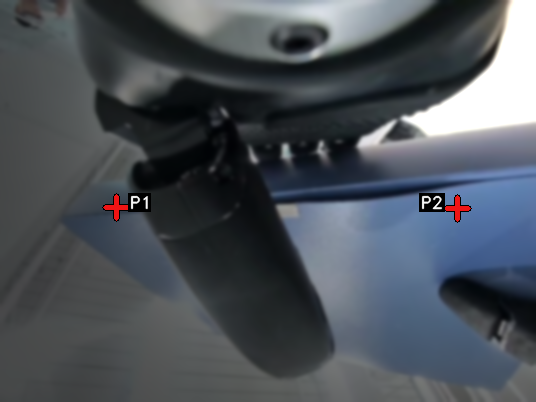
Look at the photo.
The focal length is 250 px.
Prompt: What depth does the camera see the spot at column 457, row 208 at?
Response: approximately 85 mm

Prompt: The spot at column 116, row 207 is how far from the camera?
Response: approximately 139 mm

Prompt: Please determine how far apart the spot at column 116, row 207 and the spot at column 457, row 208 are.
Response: approximately 157 mm

